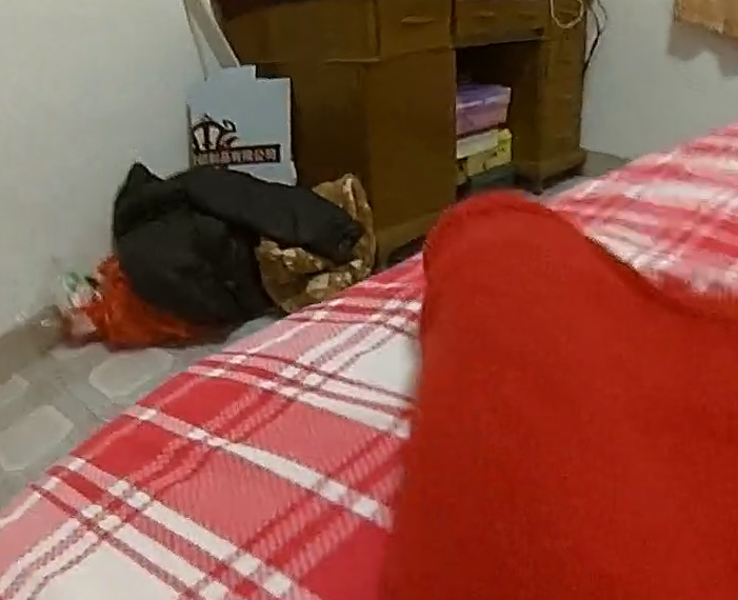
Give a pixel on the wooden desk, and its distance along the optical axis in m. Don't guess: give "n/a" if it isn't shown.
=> (411, 81), 1.55 m
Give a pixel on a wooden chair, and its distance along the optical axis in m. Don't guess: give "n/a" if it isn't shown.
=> n/a
